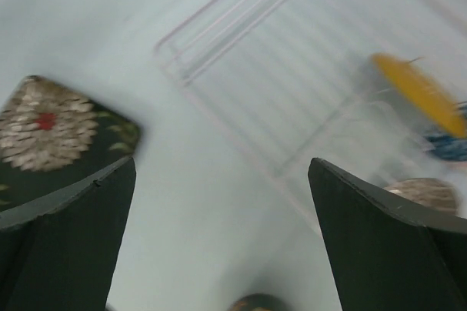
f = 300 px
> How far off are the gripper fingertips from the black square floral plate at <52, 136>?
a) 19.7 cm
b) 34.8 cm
b
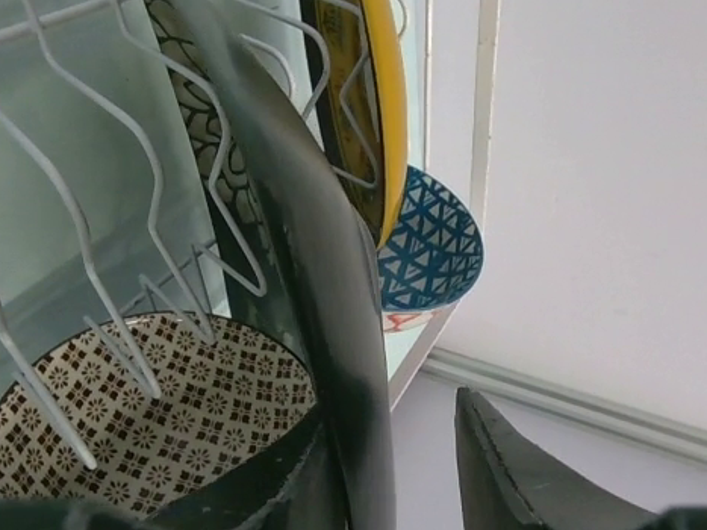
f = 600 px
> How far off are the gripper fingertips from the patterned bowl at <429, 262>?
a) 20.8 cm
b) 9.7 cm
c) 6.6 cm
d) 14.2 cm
d
